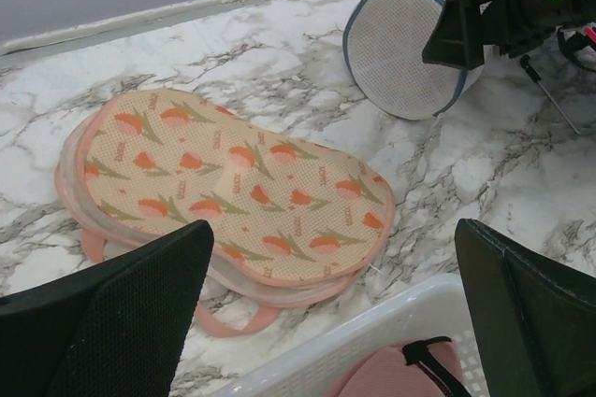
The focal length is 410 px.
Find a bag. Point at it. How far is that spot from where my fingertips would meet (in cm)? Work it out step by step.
Where the fingertips would meet: at (332, 228), depth ≈ 14.9 cm
Bag: at (168, 163), depth ≈ 40.7 cm
Forward = object depth - fingertip depth = 40.7 - 14.9 = 25.8 cm
Right of the fingertips ≈ -17.8 cm
Down from the fingertips ≈ -3.3 cm
Straight-line distance = √(forward² + right² + down²) = √(25.8² + (-17.8)² + (-3.3)²) = 31.5 cm
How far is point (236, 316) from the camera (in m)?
0.374
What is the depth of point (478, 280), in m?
0.125
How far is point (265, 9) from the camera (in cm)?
57.8
